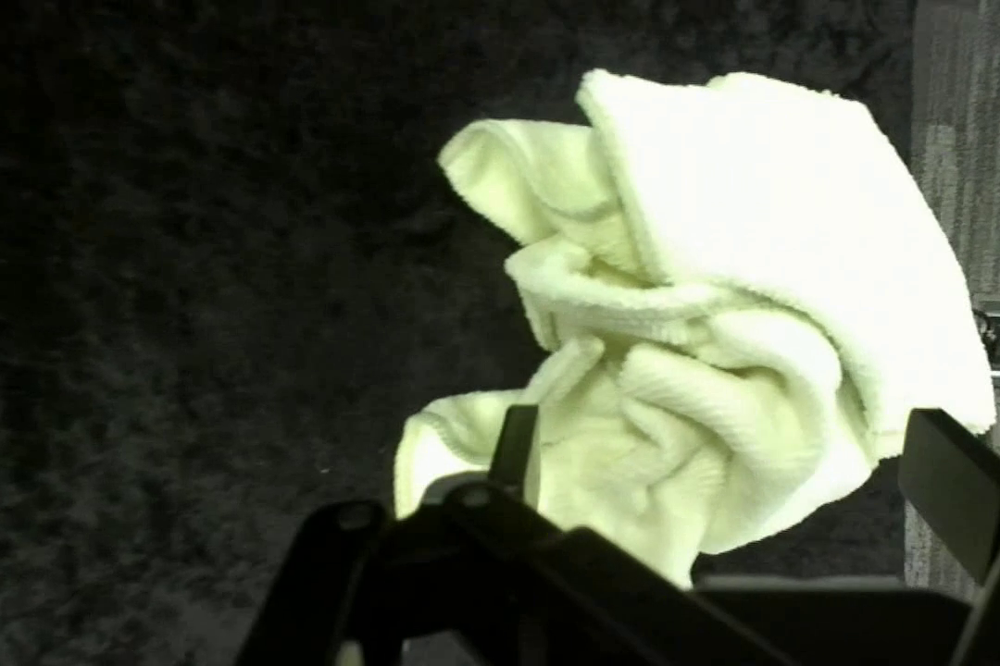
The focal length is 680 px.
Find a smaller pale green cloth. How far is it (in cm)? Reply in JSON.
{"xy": [768, 185], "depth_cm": 19.4}
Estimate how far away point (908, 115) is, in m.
0.262
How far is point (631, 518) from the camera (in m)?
0.204
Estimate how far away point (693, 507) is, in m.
0.199
